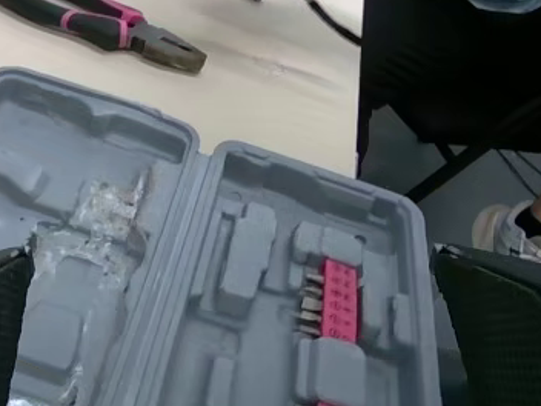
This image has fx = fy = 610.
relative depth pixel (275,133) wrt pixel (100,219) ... 11.4 cm
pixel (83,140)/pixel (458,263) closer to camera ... pixel (458,263)
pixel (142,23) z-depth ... 42.0 cm
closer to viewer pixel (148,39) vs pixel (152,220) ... pixel (152,220)
